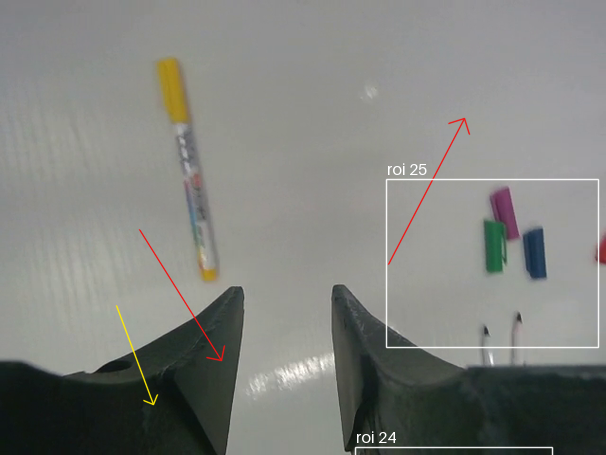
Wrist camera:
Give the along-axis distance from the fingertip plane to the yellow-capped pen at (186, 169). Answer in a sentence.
For the fingertips to be even with the yellow-capped pen at (186, 169), the arm must advance 10.5 cm.
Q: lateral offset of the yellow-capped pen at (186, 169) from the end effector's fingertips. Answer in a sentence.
To line the gripper up with the yellow-capped pen at (186, 169), it needs to move 6.8 cm to the left.
